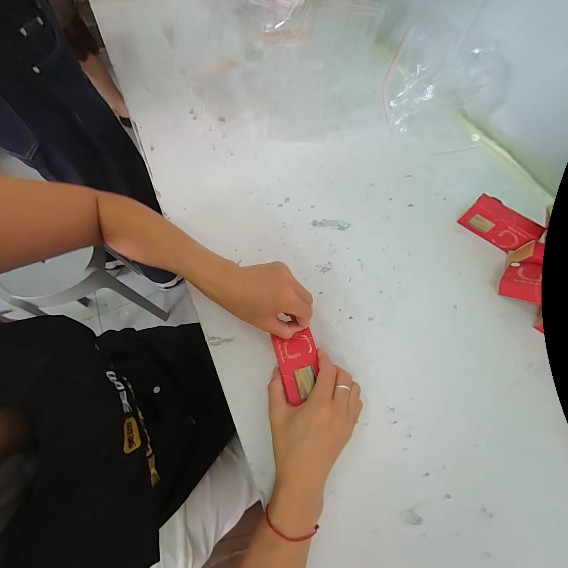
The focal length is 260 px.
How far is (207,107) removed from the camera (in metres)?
0.564

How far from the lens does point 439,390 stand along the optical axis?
0.337m

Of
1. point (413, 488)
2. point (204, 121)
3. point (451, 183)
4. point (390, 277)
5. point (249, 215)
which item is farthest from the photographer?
point (204, 121)

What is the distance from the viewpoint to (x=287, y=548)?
22.4 cm

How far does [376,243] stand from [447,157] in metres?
0.282

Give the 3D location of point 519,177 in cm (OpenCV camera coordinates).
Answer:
(48.4, -21.8, 52.7)

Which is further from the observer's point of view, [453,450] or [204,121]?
[204,121]

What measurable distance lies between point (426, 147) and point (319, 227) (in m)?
0.316

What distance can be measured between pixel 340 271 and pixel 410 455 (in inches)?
9.96

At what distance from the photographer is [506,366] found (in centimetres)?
35.6

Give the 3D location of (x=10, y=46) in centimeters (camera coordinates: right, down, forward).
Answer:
(-45.2, -39.2, 42.4)

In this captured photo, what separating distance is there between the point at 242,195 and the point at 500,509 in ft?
1.810

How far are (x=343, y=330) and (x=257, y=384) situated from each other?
138 mm

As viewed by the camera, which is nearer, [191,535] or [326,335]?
[326,335]

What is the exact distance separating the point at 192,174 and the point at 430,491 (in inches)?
23.35

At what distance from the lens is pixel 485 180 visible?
51.0cm

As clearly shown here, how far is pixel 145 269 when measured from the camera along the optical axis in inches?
43.07

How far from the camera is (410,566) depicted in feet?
0.856

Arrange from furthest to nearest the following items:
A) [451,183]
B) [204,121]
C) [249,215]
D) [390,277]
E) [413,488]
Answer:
[204,121] → [451,183] → [249,215] → [390,277] → [413,488]

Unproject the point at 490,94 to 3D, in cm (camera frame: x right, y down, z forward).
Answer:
(43.7, -40.1, 54.3)

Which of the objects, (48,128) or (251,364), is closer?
(251,364)

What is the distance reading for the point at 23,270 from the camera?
2.293ft

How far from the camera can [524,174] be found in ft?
1.751
